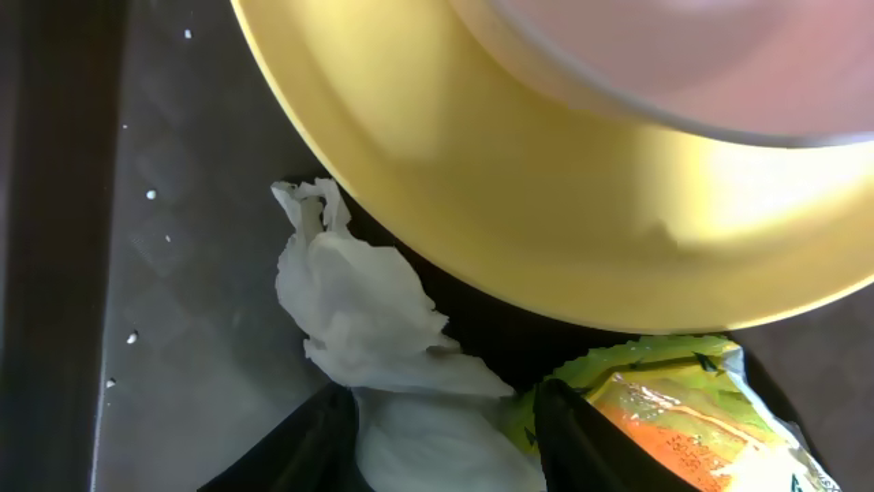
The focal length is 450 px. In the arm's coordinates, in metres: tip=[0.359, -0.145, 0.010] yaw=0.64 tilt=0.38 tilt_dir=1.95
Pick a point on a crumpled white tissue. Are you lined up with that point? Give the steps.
Crumpled white tissue: pixel (363, 308)
Where the gripper would land: (435, 404)
Error right in the image ≈ -0.014 m
Error up in the image ≈ 0.023 m
Image right, in the arm's axes = (cos(yaw), sin(yaw)) = (cos(0.64), sin(0.64)) = (0.802, 0.597)
Image up, in the arm's axes = (-sin(yaw), cos(yaw)) = (-0.597, 0.802)
Move = error right × image right + error up × image up = -0.014 × (0.802, 0.597) + 0.023 × (-0.597, 0.802) = (-0.025, 0.010) m
New position = tip + move = (0.359, -0.145) + (-0.025, 0.010) = (0.334, -0.135) m
Distance to move = √((-0.025)² + 0.010²) = 0.027 m
Lined up (within 0.02 m)? 0.027 ≥ 0.02, so no
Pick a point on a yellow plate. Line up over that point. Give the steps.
Yellow plate: pixel (548, 178)
Where the gripper would land: (435, 404)
Error right in the image ≈ 0.026 m
Error up in the image ≈ 0.049 m
Image right, in the arm's axes = (cos(yaw), sin(yaw)) = (cos(0.64), sin(0.64)) = (0.802, 0.597)
Image up, in the arm's axes = (-sin(yaw), cos(yaw)) = (-0.597, 0.802)
Move = error right × image right + error up × image up = 0.026 × (0.802, 0.597) + 0.049 × (-0.597, 0.802) = (-0.008, 0.055) m
New position = tip + move = (0.359, -0.145) + (-0.008, 0.055) = (0.351, -0.090) m
Distance to move = √((-0.008)² + 0.055²) = 0.056 m
Lined up to begin with (within 0.02 m)? 0.056 ≥ 0.02, so no
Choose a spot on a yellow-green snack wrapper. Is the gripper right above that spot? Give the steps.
Yellow-green snack wrapper: pixel (683, 409)
Where the gripper would land: (435, 404)
Error right in the image ≈ 0.052 m
Error up in the image ≈ 0.000 m
Image right, in the arm's axes = (cos(yaw), sin(yaw)) = (cos(0.64), sin(0.64)) = (0.802, 0.597)
Image up, in the arm's axes = (-sin(yaw), cos(yaw)) = (-0.597, 0.802)
Move = error right × image right + error up × image up = 0.052 × (0.802, 0.597) + 0.000 × (-0.597, 0.802) = (0.042, 0.031) m
New position = tip + move = (0.359, -0.145) + (0.042, 0.031) = (0.401, -0.114) m
Distance to move = √(0.042² + 0.031²) = 0.052 m
Lined up (within 0.02 m)? 0.052 ≥ 0.02, so no
